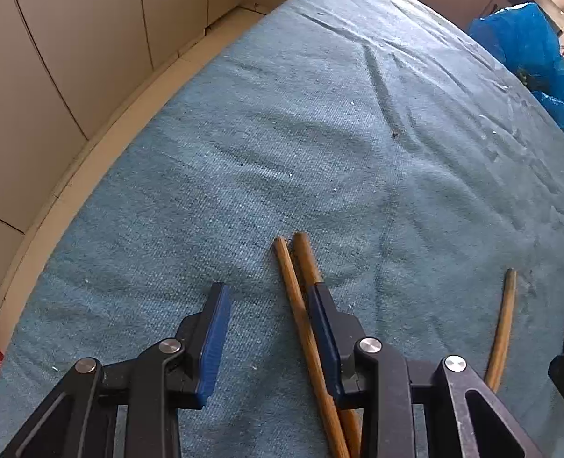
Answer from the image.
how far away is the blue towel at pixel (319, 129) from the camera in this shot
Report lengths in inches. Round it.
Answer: Approximately 7in.
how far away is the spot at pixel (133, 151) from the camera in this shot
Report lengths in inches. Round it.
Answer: Approximately 5in.
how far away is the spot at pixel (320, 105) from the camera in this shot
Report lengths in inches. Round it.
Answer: Approximately 7in.
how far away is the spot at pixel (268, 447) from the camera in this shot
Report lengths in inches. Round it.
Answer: Approximately 4in.
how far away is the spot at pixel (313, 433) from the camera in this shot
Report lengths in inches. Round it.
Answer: Approximately 5in.
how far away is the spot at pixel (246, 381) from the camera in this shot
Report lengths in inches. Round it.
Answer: Approximately 5in.
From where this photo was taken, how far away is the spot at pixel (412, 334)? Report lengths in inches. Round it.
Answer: I'd estimate 6in.
